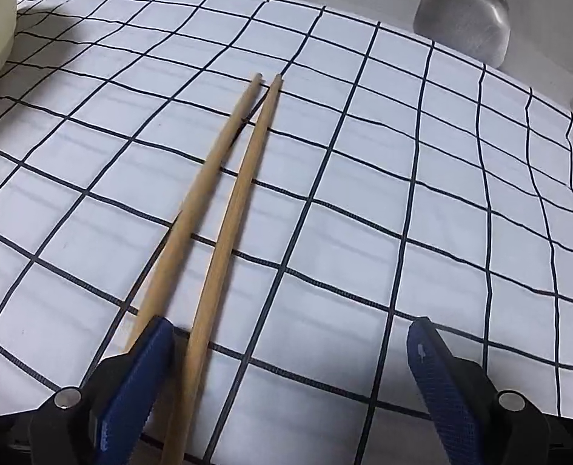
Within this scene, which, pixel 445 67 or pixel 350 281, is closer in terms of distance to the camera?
pixel 350 281

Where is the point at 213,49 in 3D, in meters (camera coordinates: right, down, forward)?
(-0.052, -0.129, 0.238)

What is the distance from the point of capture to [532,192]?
20.9 cm

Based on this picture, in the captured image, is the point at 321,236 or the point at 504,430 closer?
the point at 504,430

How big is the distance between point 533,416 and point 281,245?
112mm

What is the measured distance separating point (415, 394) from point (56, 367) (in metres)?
0.129

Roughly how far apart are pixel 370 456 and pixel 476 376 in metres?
0.051

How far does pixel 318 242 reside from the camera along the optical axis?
6.14 inches

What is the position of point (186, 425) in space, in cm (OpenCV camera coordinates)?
(-3.2, 6.1, 10.3)

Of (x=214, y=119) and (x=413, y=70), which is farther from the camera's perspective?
(x=413, y=70)

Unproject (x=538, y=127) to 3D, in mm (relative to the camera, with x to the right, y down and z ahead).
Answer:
(206, -87, 247)

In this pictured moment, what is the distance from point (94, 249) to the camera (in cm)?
13.4

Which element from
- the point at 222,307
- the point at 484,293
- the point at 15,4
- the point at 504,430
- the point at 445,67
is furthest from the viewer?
the point at 445,67

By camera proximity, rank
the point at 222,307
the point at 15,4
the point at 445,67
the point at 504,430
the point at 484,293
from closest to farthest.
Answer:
the point at 504,430 → the point at 222,307 → the point at 484,293 → the point at 15,4 → the point at 445,67

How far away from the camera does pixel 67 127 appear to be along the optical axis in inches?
6.74

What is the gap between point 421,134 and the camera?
21.8 cm

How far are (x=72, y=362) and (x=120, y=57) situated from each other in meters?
0.202

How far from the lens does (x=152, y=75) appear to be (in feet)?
0.686

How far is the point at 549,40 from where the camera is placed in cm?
31.9

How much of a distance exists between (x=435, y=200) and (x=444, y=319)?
6.7cm

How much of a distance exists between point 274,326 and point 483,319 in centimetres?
9.4

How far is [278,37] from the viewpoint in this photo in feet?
0.832

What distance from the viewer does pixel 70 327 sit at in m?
0.114
